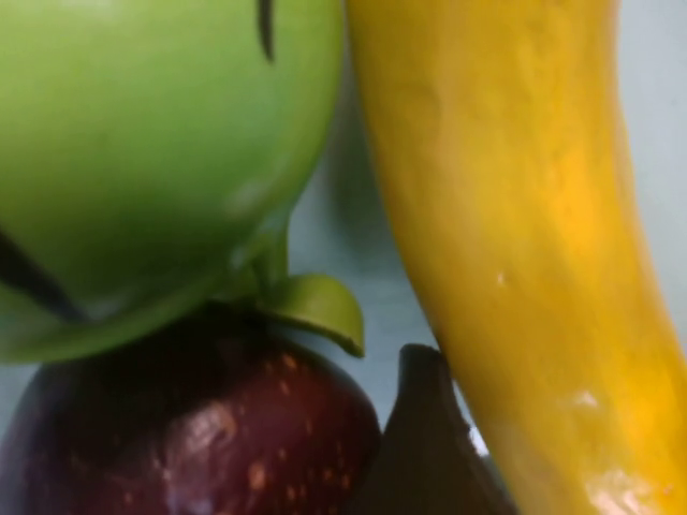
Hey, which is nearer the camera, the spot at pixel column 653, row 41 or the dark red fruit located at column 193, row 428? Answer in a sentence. For the spot at pixel column 653, row 41 versus the dark red fruit located at column 193, row 428, closer to the camera is the dark red fruit located at column 193, row 428.
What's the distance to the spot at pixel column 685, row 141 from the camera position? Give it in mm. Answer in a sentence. The depth of the spot at pixel column 685, row 141 is 127 mm.
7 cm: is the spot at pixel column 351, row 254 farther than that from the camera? Yep
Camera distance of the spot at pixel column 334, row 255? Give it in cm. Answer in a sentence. The spot at pixel column 334, row 255 has a depth from the camera of 14.4 cm.
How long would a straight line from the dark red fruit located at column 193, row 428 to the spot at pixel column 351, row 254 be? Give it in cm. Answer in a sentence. Measured in 3D, the distance from the dark red fruit located at column 193, row 428 to the spot at pixel column 351, row 254 is 5.8 cm.
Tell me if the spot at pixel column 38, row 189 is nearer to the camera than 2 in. Nope
